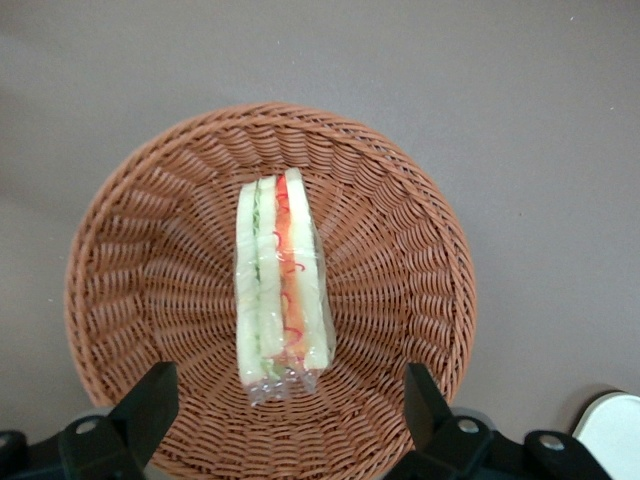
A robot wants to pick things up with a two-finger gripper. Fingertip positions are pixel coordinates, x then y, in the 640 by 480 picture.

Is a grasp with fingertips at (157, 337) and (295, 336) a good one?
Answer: No

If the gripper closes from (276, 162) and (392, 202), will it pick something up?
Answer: No

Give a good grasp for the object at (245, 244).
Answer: [[221, 309], [343, 328]]

